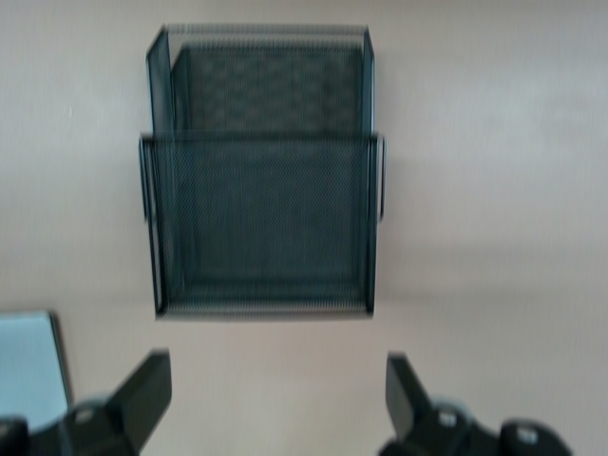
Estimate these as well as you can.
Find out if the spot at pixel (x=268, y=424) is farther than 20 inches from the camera Yep
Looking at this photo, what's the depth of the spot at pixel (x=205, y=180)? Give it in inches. 20.8 inches
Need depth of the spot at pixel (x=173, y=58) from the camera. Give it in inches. 18.2 inches
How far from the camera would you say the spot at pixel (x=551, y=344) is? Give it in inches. 23.2 inches
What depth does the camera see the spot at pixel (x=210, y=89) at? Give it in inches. 20.2 inches
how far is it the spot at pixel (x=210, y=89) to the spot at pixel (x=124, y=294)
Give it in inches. 13.1 inches
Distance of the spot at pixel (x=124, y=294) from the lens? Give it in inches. 22.2 inches
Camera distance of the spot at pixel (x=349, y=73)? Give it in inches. 20.2 inches
